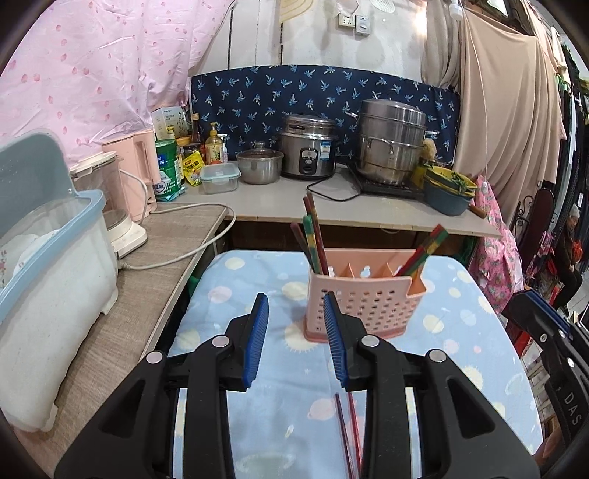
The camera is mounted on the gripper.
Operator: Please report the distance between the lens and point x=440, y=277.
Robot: 48.1 cm.
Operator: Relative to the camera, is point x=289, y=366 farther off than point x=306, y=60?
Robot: Nope.
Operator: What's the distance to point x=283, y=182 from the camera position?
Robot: 88.9 cm.
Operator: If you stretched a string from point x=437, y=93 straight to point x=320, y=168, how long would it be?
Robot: 81.8 cm.
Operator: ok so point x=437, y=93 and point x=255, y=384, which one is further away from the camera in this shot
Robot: Point x=437, y=93.
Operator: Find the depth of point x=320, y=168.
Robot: 88.4 cm.
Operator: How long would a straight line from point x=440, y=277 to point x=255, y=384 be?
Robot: 48.5 cm.
